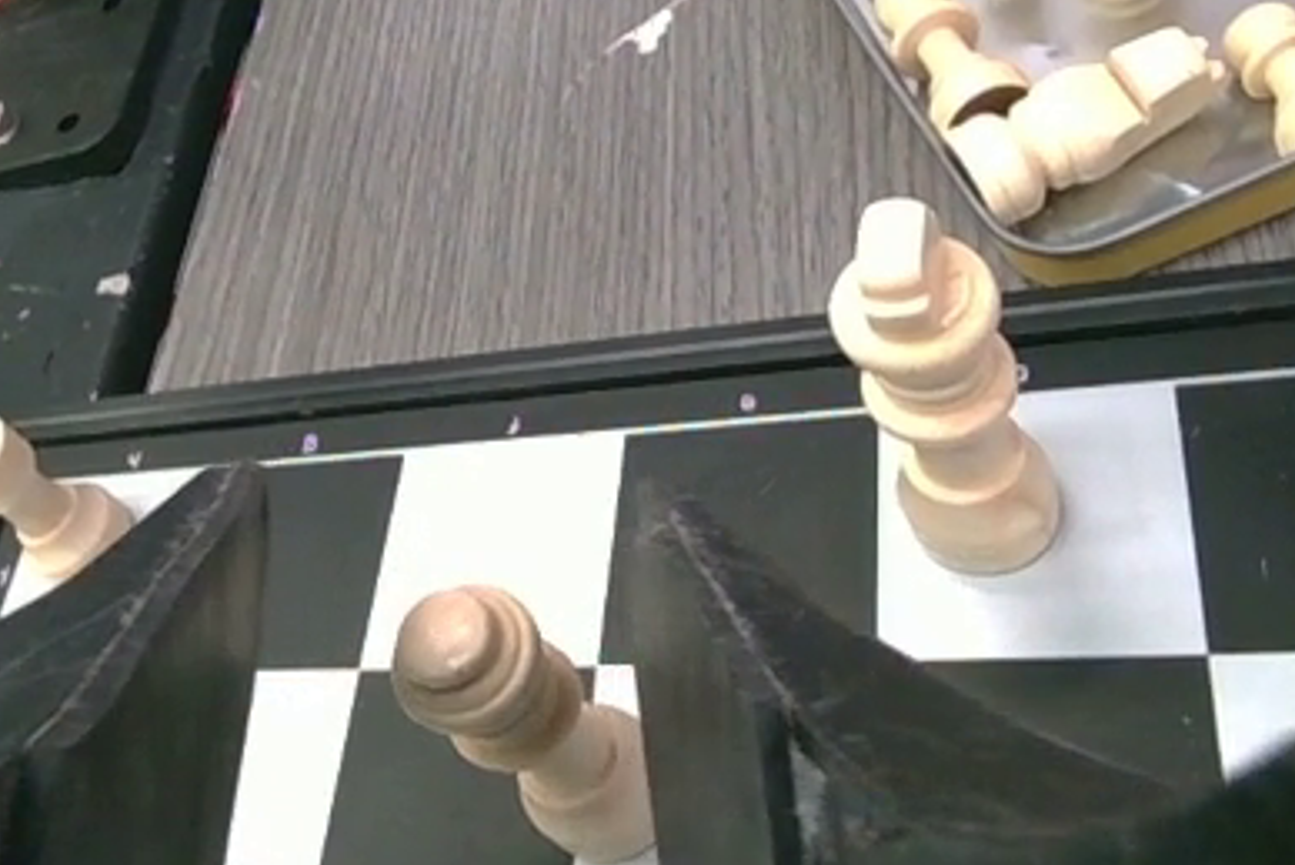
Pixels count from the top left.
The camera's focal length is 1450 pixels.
### Which direction should the dozen pale beige wooden chessmen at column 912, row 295 be nudged, right or left, to bring it sideways toward the toppled pawn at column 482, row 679 in the picture?
Left

### Turn this picture upside down. Is the dozen pale beige wooden chessmen then on the right or left of the toppled pawn?
Left

### If you crop this photo a little at a time from the bottom edge, which of the dozen pale beige wooden chessmen or the toppled pawn gets cut off first?
The toppled pawn

### Ranked by vertical place in the image, with rank 1 nearest the top edge, which of the toppled pawn or the dozen pale beige wooden chessmen has the higher-numbered rank?
The toppled pawn

